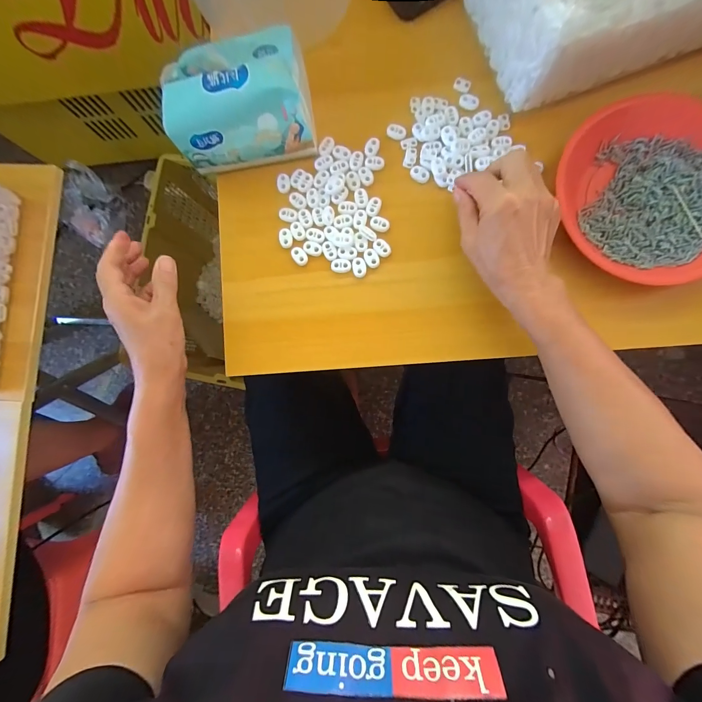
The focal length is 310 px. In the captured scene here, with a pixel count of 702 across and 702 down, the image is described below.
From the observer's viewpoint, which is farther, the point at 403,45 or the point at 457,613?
the point at 403,45

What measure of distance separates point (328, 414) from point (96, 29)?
0.73m

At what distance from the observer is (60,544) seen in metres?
0.61

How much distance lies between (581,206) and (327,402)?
400 millimetres

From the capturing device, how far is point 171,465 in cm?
31.7

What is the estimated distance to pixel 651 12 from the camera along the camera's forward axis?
265mm

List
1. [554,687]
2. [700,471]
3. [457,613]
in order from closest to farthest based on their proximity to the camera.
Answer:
1. [554,687]
2. [457,613]
3. [700,471]

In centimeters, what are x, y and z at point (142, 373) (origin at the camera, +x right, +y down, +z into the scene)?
(-20.0, 2.1, 30.2)

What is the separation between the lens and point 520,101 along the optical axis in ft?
1.09

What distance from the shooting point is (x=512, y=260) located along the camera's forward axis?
0.936ft

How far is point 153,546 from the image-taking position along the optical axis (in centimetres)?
30.6

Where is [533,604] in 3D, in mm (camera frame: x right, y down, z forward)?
(108, 150, 187)

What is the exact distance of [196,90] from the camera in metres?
0.29

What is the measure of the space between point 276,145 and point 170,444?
0.34 meters

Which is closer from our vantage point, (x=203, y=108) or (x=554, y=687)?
(x=554, y=687)

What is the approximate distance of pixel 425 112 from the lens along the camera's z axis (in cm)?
36.0

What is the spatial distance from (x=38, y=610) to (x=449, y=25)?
41.59 inches

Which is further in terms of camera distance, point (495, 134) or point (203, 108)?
point (495, 134)

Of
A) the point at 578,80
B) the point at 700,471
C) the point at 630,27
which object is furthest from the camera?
the point at 578,80

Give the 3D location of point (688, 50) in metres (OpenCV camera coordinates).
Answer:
(0.358, -0.319, 0.335)

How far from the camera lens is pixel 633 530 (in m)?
0.25

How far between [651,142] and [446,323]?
294mm

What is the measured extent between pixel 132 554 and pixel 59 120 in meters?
0.99
